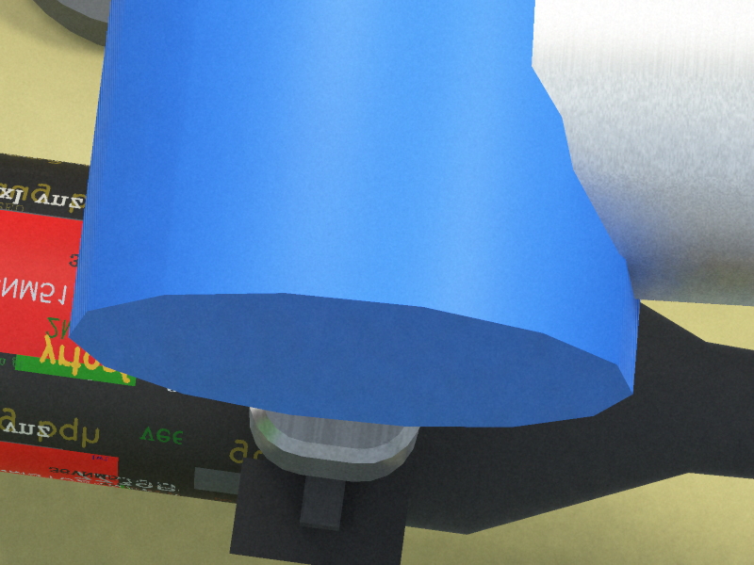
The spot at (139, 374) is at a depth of 20.5 inches.
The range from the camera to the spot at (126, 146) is 18.9 inches.
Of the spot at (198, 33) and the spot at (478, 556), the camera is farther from the spot at (478, 556).
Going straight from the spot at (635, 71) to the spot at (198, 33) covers 2.7 inches.
